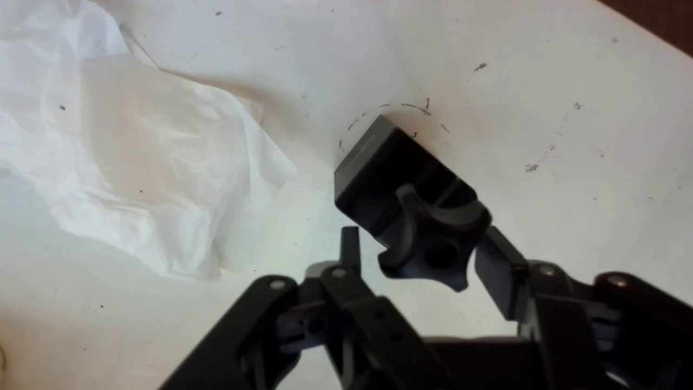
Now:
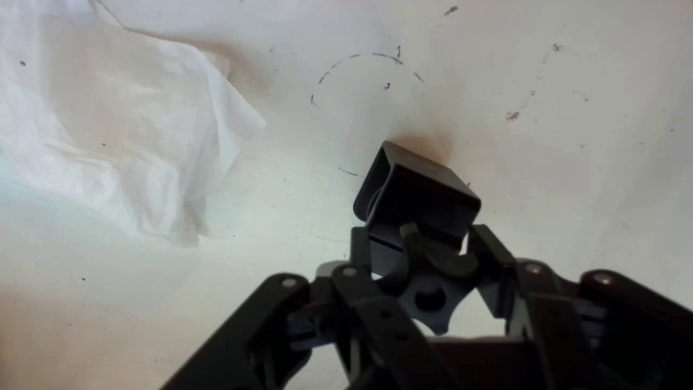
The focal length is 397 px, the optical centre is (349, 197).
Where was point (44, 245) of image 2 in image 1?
[64, 273]
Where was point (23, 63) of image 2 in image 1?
[62, 107]
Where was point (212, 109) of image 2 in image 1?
[246, 155]
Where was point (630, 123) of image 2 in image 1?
[641, 179]
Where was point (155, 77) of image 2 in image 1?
[191, 121]
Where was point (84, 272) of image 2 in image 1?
[103, 300]
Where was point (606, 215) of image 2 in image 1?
[612, 262]
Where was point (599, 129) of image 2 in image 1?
[612, 183]
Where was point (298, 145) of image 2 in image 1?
[324, 187]
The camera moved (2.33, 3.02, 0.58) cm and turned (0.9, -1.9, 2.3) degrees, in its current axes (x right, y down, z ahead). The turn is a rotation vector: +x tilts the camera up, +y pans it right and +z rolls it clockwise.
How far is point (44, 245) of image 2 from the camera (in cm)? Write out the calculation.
Match in image 1: (64, 273)
Lens distortion: small
Without the rotation = (64, 273) rotated by (-0.9, 1.9, -2.3) degrees = (86, 289)
Shift in y = 289 − 245 = 44 px
Pixels from centre = 289 − 197 = 92 px
Depth = (focal length × move down − pixels from centre × move ahead) / shift = (397 × 3.02 − 92 × 0.58) / 44 = (1198.94 − 53.36) / 44 = 1145.58 / 44 = 26.0 cm
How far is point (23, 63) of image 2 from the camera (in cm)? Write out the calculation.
Match in image 1: (62, 107)
Lens distortion: small
Without the rotation = (62, 107) rotated by (-0.9, 1.9, -2.3) degrees = (79, 127)
Shift in y = 127 − 63 = 64 px
Pixels from centre = 127 − 197 = -70 px
Depth = (focal length × move down − pixels from centre × move ahead) / shift = (397 × 3.02 − (-70) × 0.58) / 64 = (1198.94 − (-40.6)) / 64 = 1239.54 / 64 = 19.4 cm
